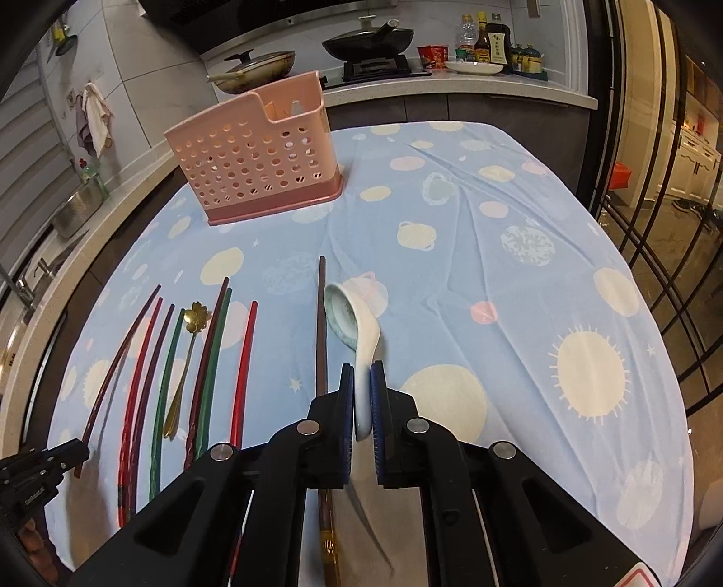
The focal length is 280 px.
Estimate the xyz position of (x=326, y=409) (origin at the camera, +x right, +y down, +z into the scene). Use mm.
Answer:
(-12, 33, 83)

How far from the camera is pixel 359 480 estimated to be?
0.412 ft

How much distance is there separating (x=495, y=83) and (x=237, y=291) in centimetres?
80.2

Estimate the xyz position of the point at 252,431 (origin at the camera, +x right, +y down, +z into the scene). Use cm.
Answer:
(-6.8, 7.9, 15.0)

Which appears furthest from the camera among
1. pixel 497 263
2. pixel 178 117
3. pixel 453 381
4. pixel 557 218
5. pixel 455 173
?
pixel 178 117

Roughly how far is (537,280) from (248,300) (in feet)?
0.76

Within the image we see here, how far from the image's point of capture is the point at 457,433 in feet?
0.43

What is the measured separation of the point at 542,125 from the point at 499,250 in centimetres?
76.7

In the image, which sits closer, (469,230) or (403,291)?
(403,291)

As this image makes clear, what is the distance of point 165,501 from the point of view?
0.129 feet

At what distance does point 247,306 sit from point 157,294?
14.8 cm

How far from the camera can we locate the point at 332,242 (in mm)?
247

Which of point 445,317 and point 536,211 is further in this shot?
point 536,211

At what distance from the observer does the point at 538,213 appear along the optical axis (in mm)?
230

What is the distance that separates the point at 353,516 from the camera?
0.370 feet

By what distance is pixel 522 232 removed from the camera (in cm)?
21.7

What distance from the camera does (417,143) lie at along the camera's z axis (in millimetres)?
372

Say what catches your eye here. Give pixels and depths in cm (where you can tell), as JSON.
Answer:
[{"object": "glass door", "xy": [668, 225]}, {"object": "white ceramic spoon", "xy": [350, 316]}, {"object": "pink holder", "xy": [257, 153], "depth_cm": 25.1}]
